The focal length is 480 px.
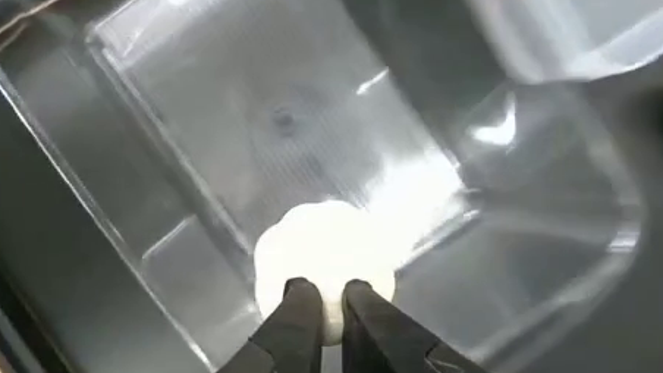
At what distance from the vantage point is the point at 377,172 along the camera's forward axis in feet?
0.87

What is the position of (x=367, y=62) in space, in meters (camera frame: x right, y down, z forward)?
(0.019, -0.067, 0.265)

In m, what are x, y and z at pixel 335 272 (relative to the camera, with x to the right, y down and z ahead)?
(0.001, 0.019, 0.104)

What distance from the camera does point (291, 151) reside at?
26.1 cm

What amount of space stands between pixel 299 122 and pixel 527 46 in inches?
5.19

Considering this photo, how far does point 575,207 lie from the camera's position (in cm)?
28.2

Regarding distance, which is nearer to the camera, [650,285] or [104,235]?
[104,235]

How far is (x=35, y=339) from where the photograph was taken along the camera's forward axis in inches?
9.52

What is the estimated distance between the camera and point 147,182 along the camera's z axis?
0.25 meters

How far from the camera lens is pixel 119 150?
251 mm

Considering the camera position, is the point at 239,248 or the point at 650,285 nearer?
the point at 239,248

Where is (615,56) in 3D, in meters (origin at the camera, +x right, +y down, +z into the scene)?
(0.130, -0.059, 0.234)

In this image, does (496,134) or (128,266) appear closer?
(128,266)

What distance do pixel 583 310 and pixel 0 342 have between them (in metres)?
0.33

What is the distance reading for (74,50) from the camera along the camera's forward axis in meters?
0.25

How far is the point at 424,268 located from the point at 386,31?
5.19 inches

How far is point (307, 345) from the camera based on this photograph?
72 mm

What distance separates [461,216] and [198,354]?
0.17 meters

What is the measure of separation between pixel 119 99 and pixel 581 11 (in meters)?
0.26

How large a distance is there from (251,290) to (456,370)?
0.678ft

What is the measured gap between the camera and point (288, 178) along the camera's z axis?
261 millimetres
